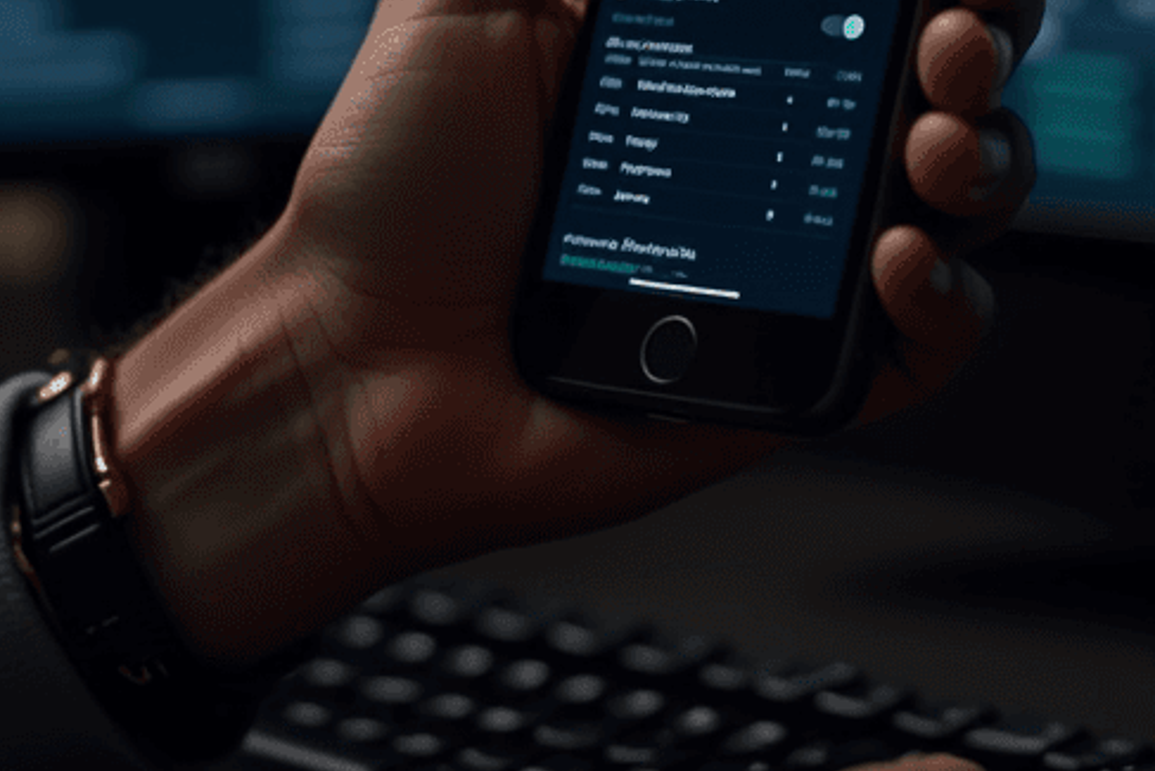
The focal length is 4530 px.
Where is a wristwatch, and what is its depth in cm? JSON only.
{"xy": [117, 584], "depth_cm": 68.4}
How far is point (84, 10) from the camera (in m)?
0.97
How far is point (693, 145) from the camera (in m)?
0.69
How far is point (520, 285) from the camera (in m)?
0.70
